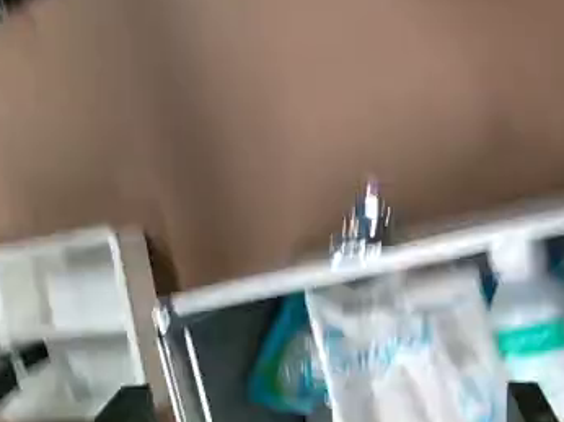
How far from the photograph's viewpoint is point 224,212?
46.1cm

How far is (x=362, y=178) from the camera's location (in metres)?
0.40

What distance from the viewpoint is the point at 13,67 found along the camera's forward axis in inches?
22.43

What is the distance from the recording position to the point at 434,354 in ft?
1.00

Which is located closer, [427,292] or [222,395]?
[427,292]

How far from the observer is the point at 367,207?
0.943 ft

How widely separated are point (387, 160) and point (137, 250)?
21.5cm

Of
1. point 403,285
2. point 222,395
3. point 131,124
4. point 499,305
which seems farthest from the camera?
point 131,124

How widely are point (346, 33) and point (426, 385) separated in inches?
8.54

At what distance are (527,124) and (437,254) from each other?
0.443 feet

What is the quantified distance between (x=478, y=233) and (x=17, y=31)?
474mm

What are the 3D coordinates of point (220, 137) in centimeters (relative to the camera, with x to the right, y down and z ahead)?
(-4.2, -5.2, 45.5)

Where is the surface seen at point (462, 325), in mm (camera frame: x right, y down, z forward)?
(89, 56, 306)

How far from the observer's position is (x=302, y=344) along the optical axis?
371 mm

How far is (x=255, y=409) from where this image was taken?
1.218ft

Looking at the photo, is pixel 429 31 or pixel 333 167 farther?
pixel 333 167

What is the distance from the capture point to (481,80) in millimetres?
346

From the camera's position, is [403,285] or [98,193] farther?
[98,193]

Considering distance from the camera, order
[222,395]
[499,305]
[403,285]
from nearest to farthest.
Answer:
[499,305], [403,285], [222,395]

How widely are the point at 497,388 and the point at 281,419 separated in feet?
0.47

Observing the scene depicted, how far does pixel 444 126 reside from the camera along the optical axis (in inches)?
14.26

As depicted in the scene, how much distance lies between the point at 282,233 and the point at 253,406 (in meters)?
0.12

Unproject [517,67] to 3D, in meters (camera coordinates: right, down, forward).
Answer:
(0.131, -0.080, 0.334)
